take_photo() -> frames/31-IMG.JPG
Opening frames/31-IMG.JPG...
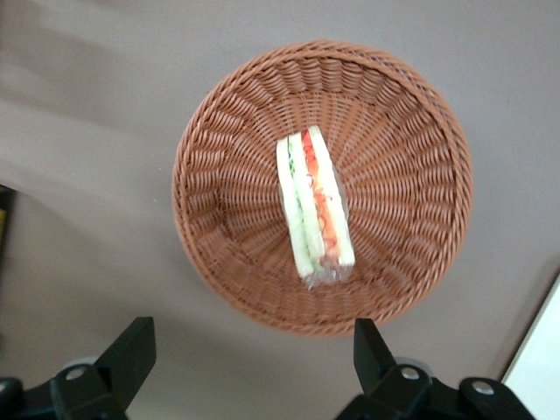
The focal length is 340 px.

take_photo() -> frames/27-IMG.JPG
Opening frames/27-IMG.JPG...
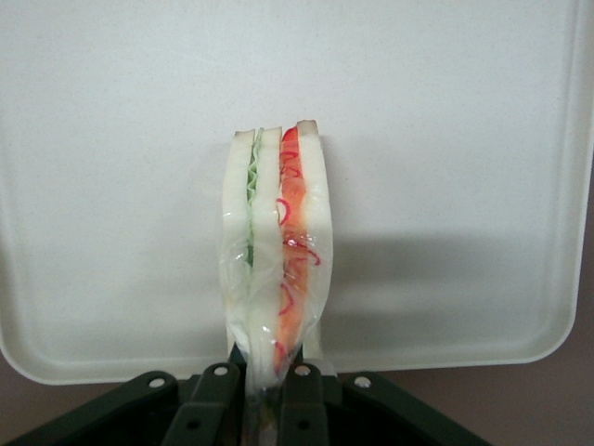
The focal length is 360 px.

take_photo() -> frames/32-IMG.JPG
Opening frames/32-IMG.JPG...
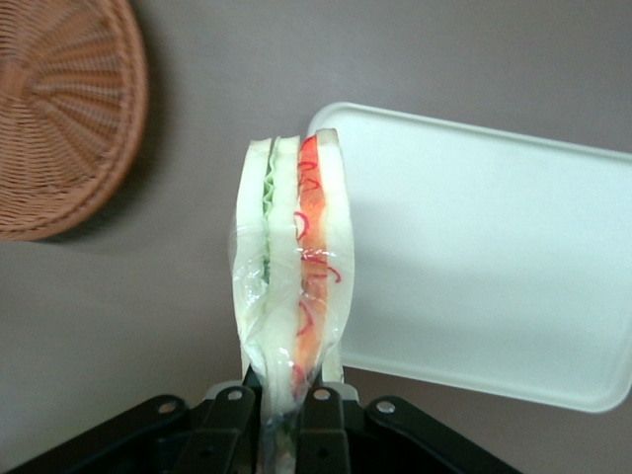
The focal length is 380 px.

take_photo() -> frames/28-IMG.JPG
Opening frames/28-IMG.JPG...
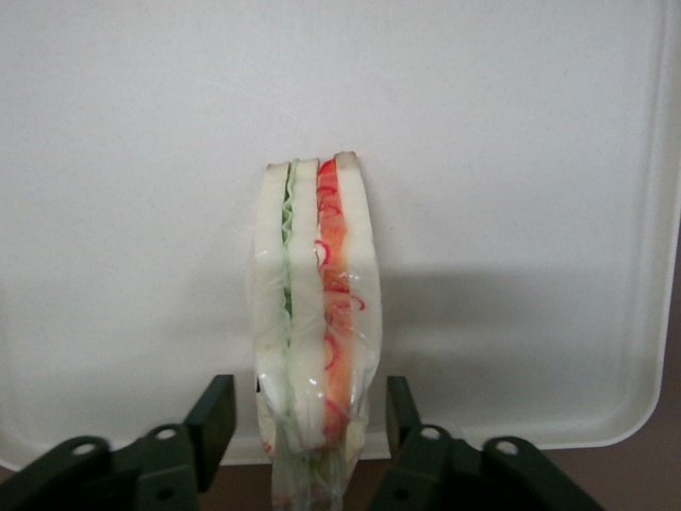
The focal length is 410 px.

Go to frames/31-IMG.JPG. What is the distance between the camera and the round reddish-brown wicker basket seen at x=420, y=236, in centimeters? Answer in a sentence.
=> It's roughly 35.7 centimetres from the lens.
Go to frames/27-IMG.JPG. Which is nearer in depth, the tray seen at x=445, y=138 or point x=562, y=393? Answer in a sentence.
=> The tray seen at x=445, y=138 is closer.
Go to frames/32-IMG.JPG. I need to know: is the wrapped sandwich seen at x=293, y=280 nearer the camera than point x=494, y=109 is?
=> yes
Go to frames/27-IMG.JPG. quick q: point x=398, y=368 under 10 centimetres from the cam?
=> no
